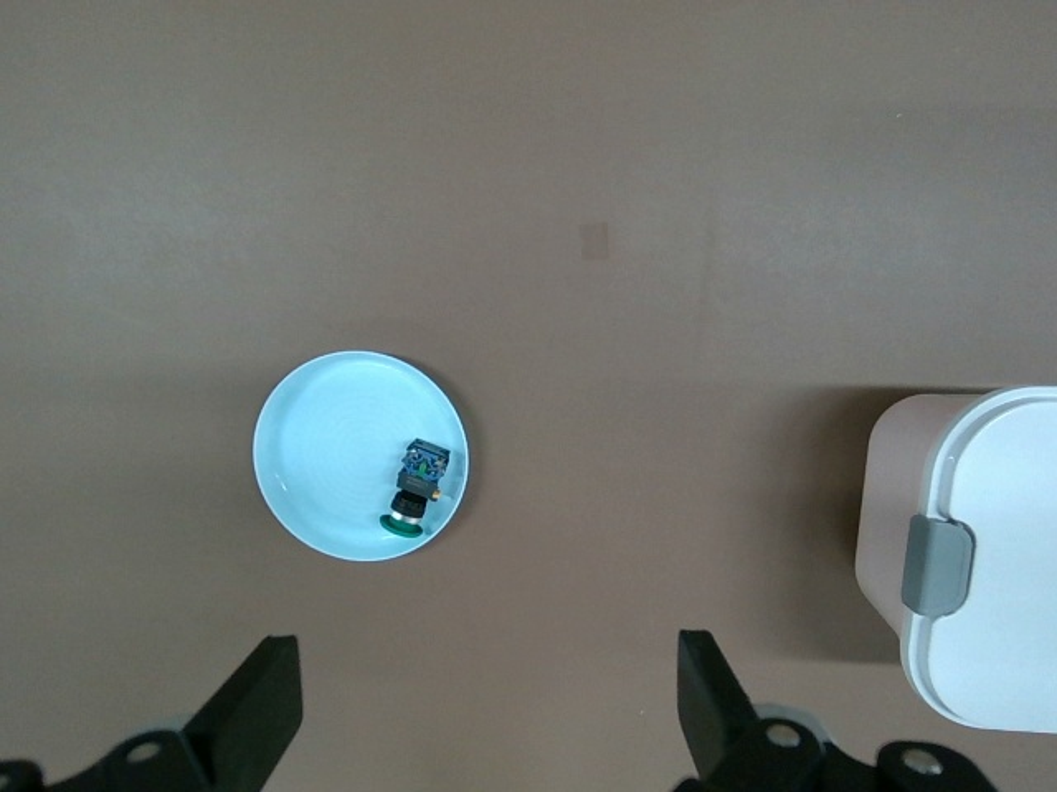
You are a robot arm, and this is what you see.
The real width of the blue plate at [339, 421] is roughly 7.2in.
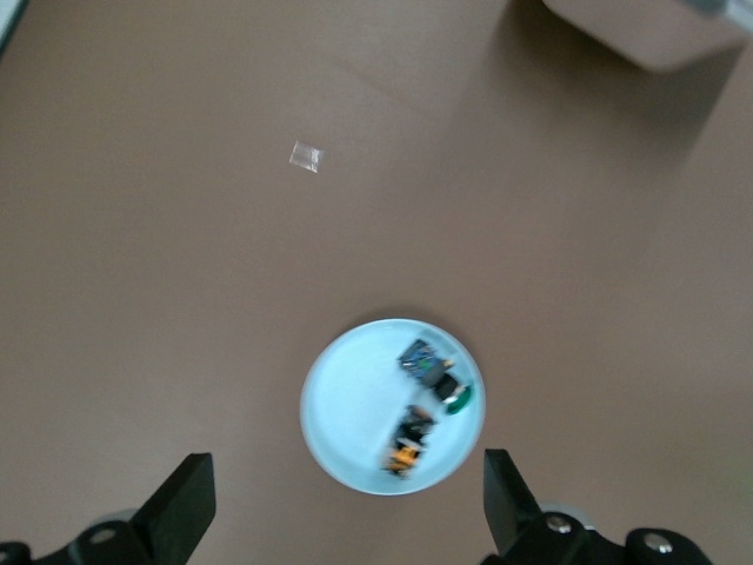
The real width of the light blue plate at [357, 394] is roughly 7.3in.
